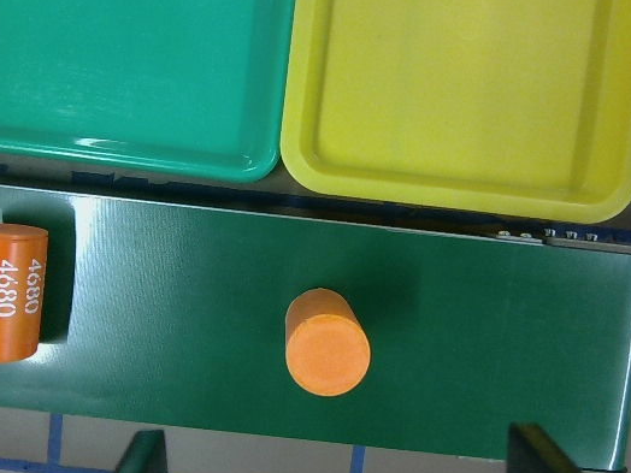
What's the distance from my viewpoint to the spot at pixel 36,142, in inches? Format: JSON Answer: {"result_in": 15.9}
What's the distance from my viewpoint to the spot at pixel 420,112, in inches? Format: JSON Answer: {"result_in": 17.0}
What's the distance from my viewpoint to the spot at pixel 318,338, in inches? Format: JSON Answer: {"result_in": 11.8}
What's the distance from my viewpoint to the spot at pixel 323,136, in inches? Format: JSON Answer: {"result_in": 16.9}
What's the distance from my viewpoint to the spot at pixel 627,266, in inches? Format: JSON Answer: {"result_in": 15.0}
What's the distance from my viewpoint to the spot at pixel 206,136, in inches? Format: JSON Answer: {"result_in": 16.8}
the depth at the spot at pixel 522,30, in inches? Format: JSON Answer: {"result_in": 16.9}
need distance the spot at pixel 627,266 to the spot at pixel 420,112
[inches] Format: JSON Answer: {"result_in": 7.1}
